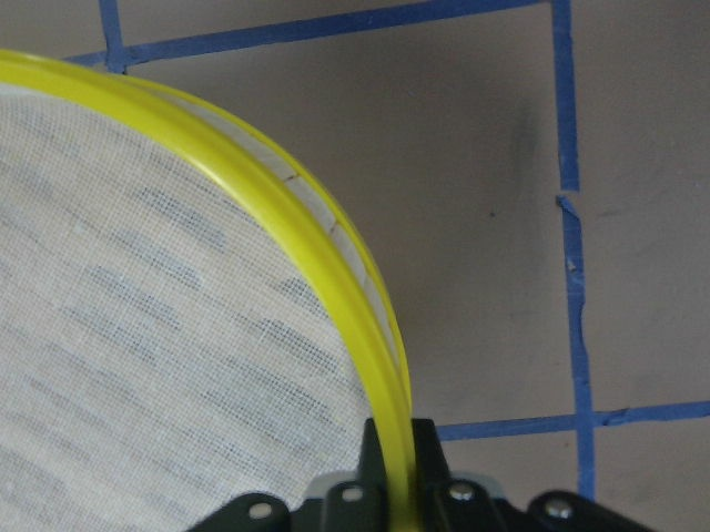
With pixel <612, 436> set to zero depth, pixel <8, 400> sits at -132 mm.
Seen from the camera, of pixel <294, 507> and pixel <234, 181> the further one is pixel <294, 507>.
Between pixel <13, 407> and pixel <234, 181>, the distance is 121 mm.
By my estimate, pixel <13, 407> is 169 mm from the camera.
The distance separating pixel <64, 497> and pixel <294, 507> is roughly 80 mm.
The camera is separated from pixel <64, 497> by 175 mm.
